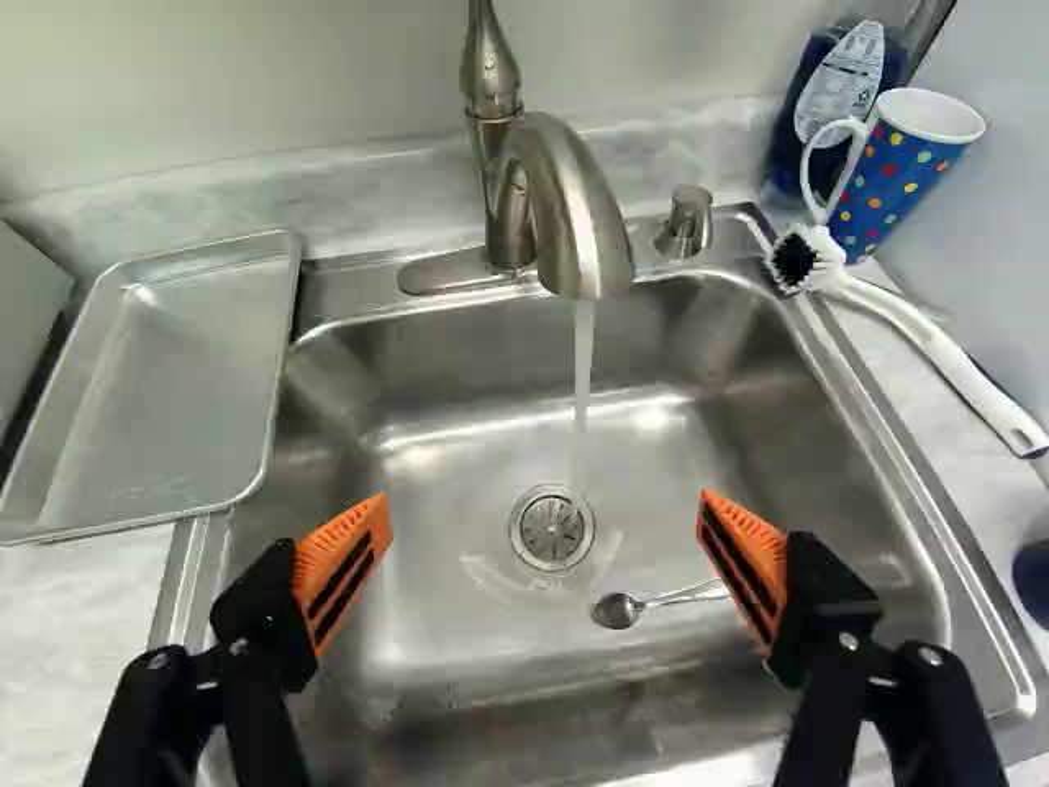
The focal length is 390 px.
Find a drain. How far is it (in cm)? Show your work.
Location: (553, 528)
Edges: (552, 486), (552, 571)
Size in pixels = 571 − 486 = 85 px
Real size ≈ 10.8 cm
Distance from the camera = focal length × real size / size in pixels = 390 × 10.8 / 85 = 49.6 cm
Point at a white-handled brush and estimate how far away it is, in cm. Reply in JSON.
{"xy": [918, 332], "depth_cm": 36.4}
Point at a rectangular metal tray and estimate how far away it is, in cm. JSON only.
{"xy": [164, 394], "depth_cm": 36.8}
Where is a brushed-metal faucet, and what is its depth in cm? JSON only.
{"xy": [566, 197], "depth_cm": 19.2}
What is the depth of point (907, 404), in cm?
34.9
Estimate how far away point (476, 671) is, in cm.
44.1
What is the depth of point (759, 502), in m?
0.475
